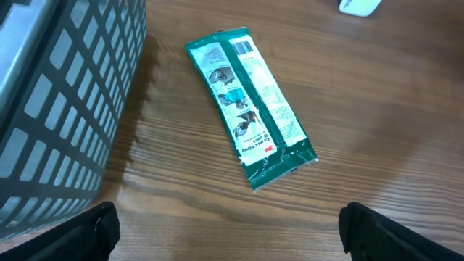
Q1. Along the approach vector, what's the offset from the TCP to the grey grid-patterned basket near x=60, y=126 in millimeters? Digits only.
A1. 103

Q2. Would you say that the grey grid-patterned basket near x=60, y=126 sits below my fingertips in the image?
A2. no

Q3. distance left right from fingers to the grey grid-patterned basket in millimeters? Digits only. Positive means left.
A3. 142

